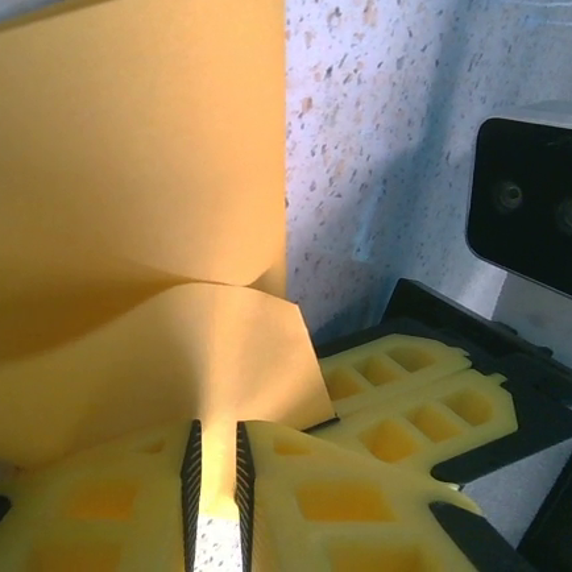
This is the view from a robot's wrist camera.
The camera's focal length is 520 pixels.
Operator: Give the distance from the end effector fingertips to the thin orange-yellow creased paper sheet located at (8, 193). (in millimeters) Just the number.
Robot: 61
